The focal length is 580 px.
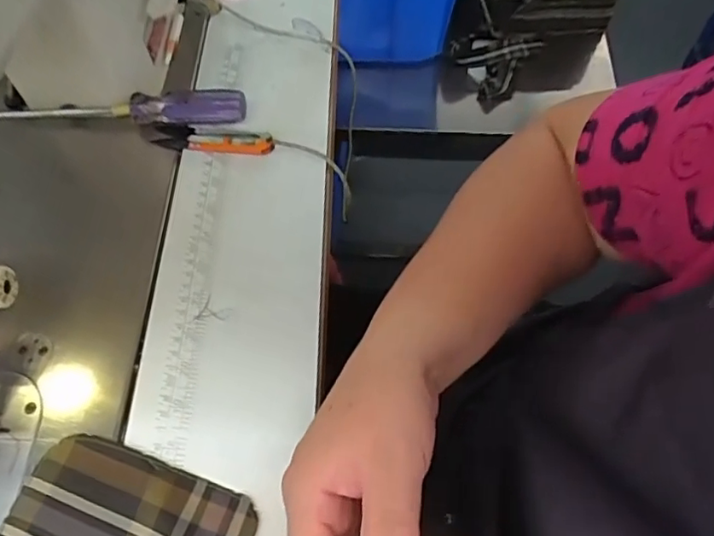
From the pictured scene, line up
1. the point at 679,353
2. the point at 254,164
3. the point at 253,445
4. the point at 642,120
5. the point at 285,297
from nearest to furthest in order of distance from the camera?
the point at 679,353, the point at 642,120, the point at 253,445, the point at 285,297, the point at 254,164

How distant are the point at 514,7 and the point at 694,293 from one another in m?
0.660

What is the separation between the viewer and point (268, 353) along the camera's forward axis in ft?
1.252

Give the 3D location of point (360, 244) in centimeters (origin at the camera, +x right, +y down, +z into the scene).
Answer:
(0.5, -4.3, 106.0)

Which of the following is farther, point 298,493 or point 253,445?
point 253,445

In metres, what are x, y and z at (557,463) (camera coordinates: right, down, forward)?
(0.104, 0.102, 0.308)

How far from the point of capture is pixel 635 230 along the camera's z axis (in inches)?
12.79

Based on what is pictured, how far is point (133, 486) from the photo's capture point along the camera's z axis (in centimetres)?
33.1

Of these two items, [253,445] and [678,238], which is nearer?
[678,238]

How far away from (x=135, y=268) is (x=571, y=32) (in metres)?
0.699

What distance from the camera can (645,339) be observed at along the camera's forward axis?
10.80 inches

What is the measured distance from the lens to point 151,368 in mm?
367

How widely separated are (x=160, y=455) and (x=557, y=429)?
22.8 cm

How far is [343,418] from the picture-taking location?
264 millimetres

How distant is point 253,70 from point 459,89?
1.273 feet

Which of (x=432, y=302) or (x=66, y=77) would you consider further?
(x=66, y=77)

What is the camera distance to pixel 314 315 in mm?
402

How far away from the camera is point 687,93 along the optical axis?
29.5 centimetres

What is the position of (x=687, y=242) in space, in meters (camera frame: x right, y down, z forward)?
(0.153, -0.012, 0.279)

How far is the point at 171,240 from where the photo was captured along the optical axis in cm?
40.6

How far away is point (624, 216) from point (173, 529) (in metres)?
0.306

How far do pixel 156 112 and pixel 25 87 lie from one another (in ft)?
0.350

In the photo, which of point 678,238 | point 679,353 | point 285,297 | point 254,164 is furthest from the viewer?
point 254,164
